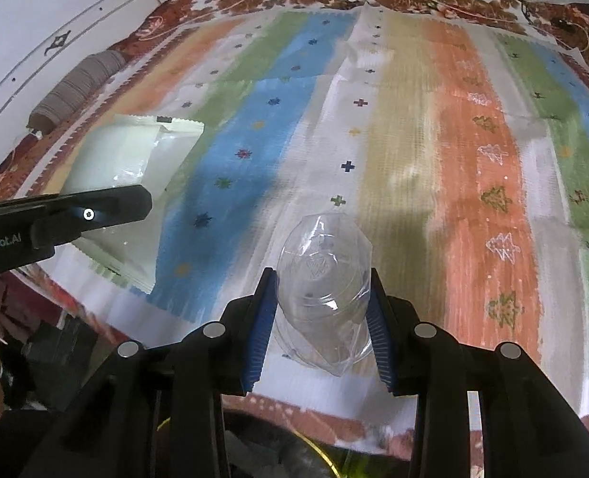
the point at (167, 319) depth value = 11 in
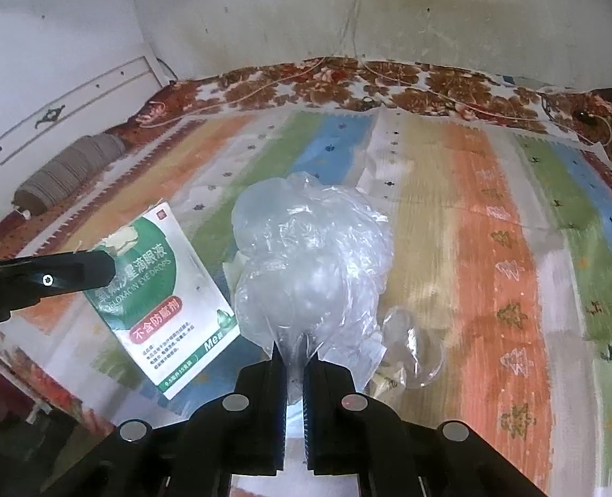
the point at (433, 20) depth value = 33 in
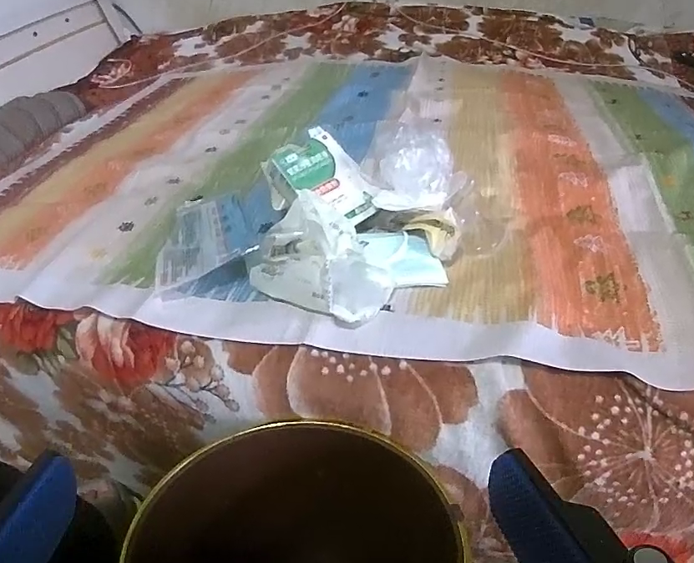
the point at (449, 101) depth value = 32 in
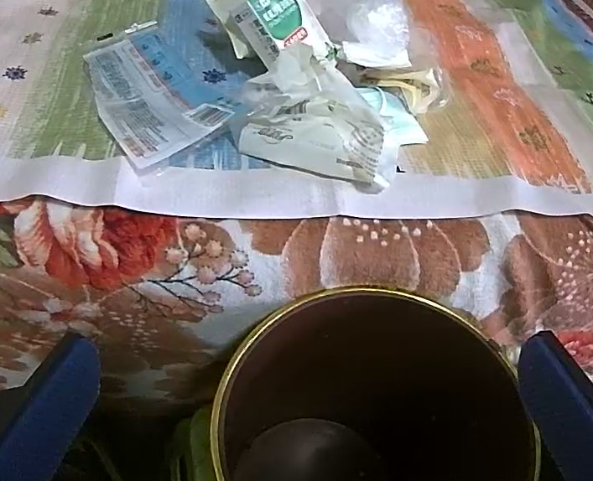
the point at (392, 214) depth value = 15 in
